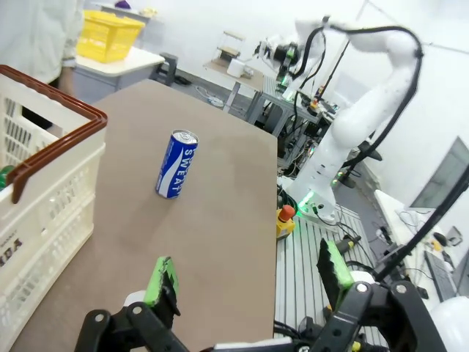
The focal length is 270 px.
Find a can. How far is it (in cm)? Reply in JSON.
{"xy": [176, 164], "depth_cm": 48.3}
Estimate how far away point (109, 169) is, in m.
0.509
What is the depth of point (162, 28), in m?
3.616
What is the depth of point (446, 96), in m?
2.492
